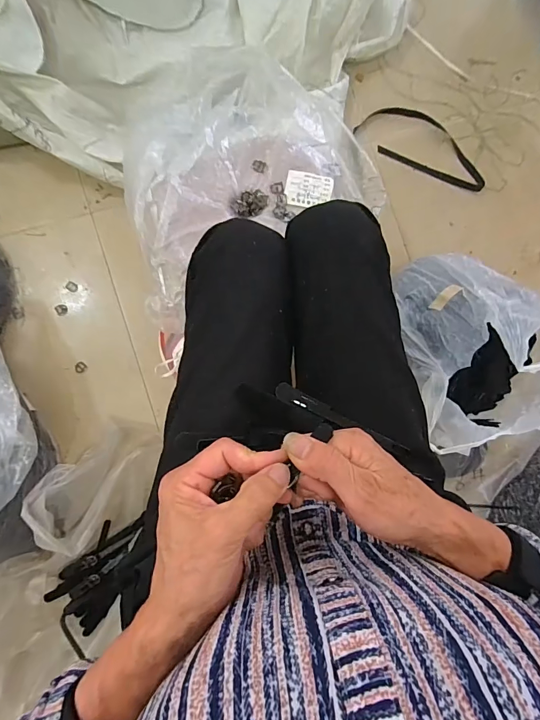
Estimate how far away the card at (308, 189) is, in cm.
61.4
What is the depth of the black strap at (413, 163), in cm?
84.2
